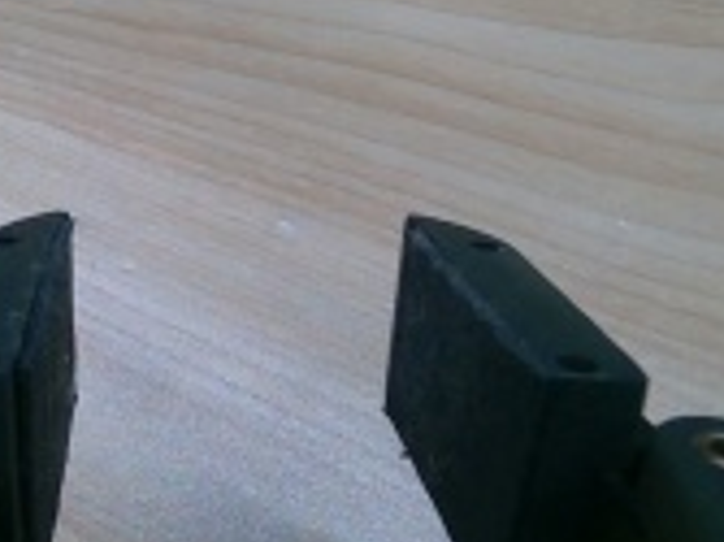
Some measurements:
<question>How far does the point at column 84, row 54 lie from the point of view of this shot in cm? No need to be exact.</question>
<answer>18</answer>
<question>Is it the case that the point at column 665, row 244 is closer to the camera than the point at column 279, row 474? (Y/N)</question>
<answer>N</answer>
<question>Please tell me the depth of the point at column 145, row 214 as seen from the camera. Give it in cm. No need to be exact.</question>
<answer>16</answer>
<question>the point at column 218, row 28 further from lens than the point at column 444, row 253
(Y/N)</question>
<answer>Y</answer>
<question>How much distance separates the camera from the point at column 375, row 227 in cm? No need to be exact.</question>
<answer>16</answer>
